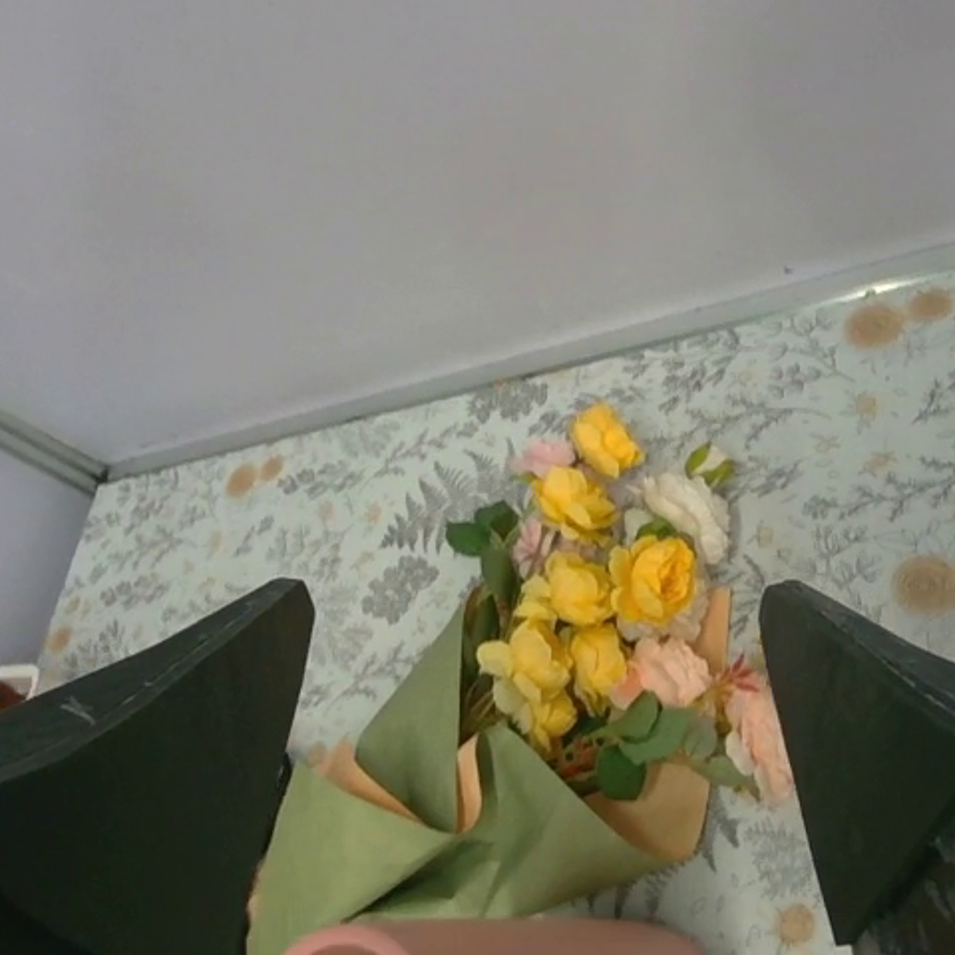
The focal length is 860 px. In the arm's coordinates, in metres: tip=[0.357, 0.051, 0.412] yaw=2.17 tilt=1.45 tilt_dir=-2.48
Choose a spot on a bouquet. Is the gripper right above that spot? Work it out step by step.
Bouquet: pixel (564, 727)
Going straight down, the gripper lands at: (889, 881)
Gap right in the image: about -0.168 m
Gap up in the image: about 0.096 m
Image right, in the arm's axes = (cos(yaw), sin(yaw)) = (cos(2.17), sin(2.17)) = (-0.564, 0.826)
Image up, in the arm's axes = (-sin(yaw), cos(yaw)) = (-0.826, -0.564)
Move = gap right * image right + gap up * image up = -0.168 * (-0.564, 0.826) + 0.096 * (-0.826, -0.564) = (0.015, -0.193) m
Target = tip + move = (0.357, 0.051) + (0.015, -0.193) = (0.372, -0.142) m
Distance to move = sqrt(0.015^2 + (-0.193)^2) = 0.194 m
Lined up (within 0.02 m)? 0.194 >= 0.02, so no
